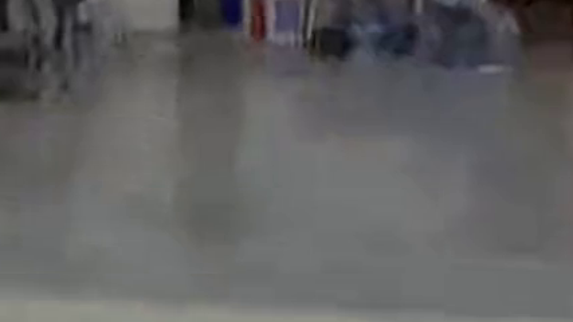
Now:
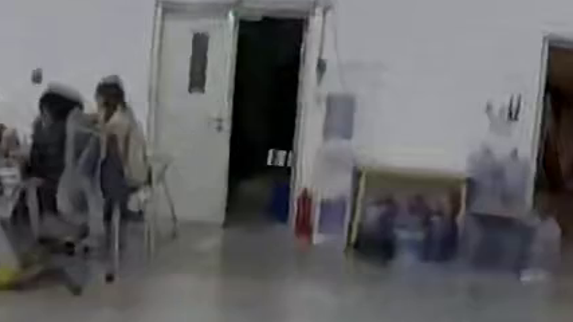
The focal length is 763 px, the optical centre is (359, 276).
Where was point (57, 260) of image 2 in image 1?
[10, 72]
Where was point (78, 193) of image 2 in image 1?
[29, 2]
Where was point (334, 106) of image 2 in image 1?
out of view
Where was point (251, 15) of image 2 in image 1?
out of view
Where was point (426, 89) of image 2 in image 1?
out of view
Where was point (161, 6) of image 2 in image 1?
out of view
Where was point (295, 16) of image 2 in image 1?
out of view
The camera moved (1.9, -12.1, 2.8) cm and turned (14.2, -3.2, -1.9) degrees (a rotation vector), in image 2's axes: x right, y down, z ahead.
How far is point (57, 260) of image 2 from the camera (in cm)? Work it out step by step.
Same point in image 1: (10, 72)
Lens distortion: too large to triangulate
Estimated depth ≈ 448.7 cm
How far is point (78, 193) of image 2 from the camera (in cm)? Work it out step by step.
Same point in image 1: (29, 2)
Lens distortion: too large to triangulate
Estimated depth ≈ 428.0 cm
